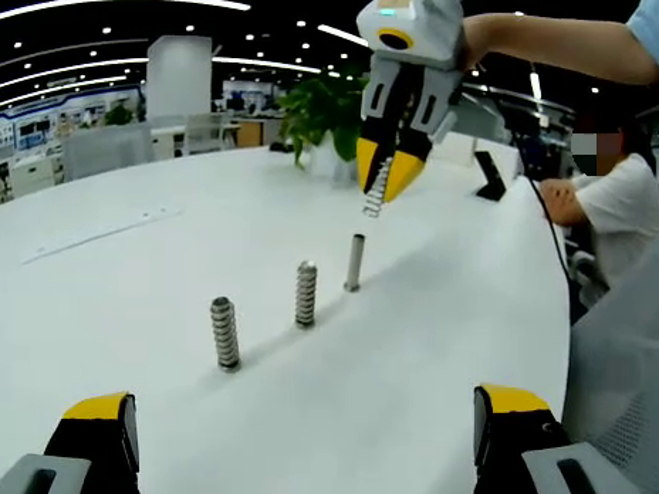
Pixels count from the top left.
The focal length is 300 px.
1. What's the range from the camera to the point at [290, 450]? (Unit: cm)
14.7 cm
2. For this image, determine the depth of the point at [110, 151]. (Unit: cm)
102.2 cm
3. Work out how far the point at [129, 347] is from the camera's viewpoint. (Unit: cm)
19.8 cm
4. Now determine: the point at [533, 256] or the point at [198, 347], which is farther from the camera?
the point at [533, 256]
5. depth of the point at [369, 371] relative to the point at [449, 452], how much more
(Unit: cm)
6.4 cm
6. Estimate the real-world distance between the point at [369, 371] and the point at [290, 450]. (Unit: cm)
8.8 cm
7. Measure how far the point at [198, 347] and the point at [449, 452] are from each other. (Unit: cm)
20.0 cm
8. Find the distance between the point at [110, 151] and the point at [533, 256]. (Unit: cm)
149.8 cm
